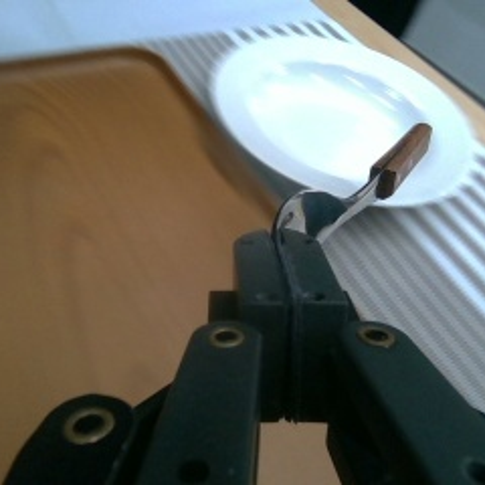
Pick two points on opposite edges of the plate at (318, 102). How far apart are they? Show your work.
True size ≈ 20.3 cm
Opposite edges: (212, 79), (471, 158)
Size in the image = sqrt((471 - 212)^2 + (158 - 79)^2) = 271 px
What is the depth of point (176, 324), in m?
0.235
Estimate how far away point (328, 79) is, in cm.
38.3
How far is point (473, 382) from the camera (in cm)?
24.7
